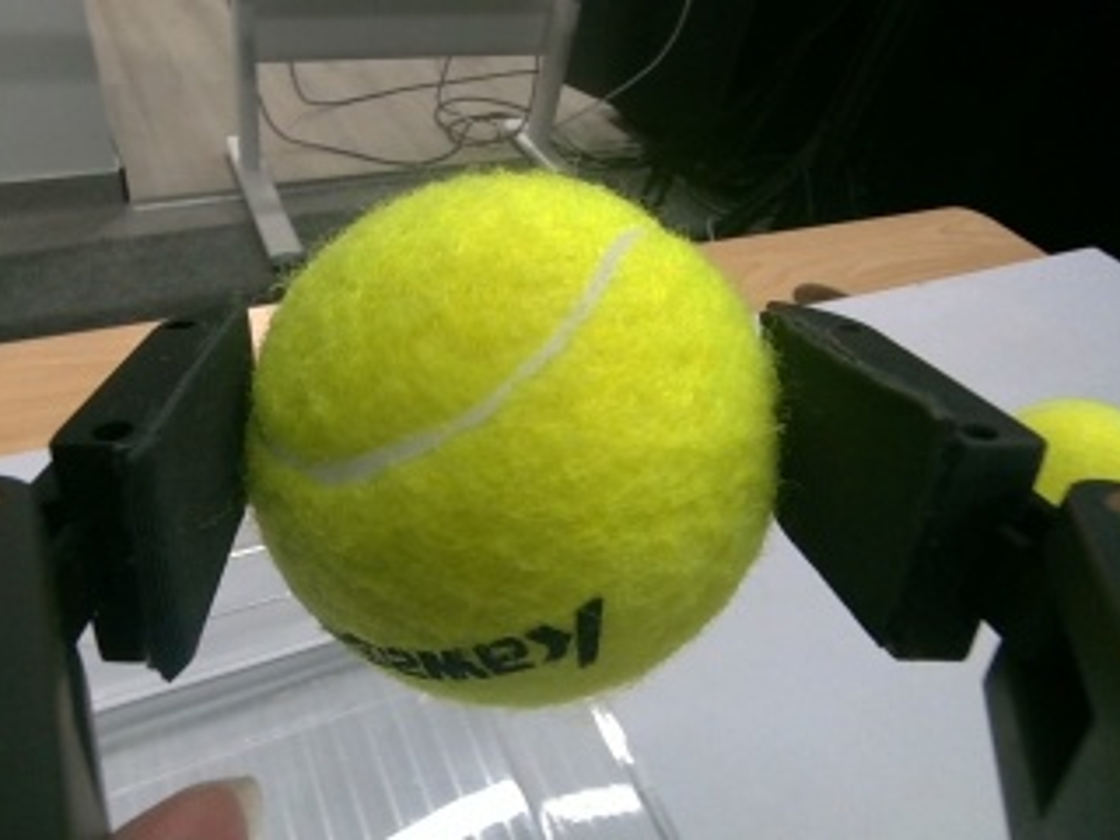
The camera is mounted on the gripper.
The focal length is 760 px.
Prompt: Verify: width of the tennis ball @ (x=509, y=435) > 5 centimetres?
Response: Yes.

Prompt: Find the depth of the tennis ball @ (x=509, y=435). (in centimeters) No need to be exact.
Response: 8

